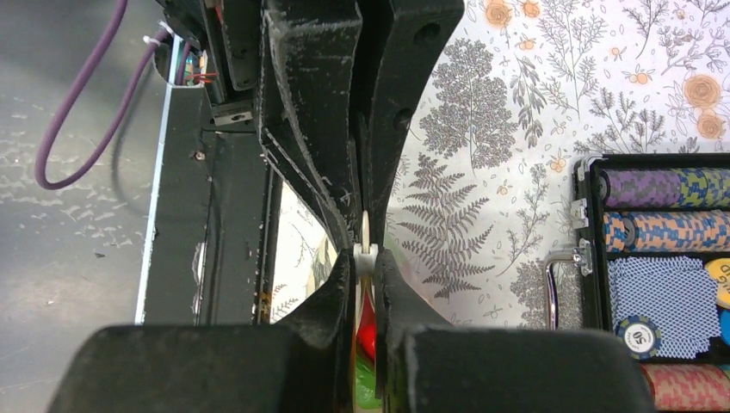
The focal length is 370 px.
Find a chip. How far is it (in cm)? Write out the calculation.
Pixel: (637, 331)
Edge pixels: (628, 317), (654, 355)
Apparent size = √((654 - 628)² + (355 - 317)²) = 46 px
True size ≈ 4.2 cm
Distance from the camera = focal length × true size / apparent size = 370 × 4.2 / 46 = 33.8 cm
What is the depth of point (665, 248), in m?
0.351
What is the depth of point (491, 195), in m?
0.403
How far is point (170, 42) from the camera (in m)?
0.441
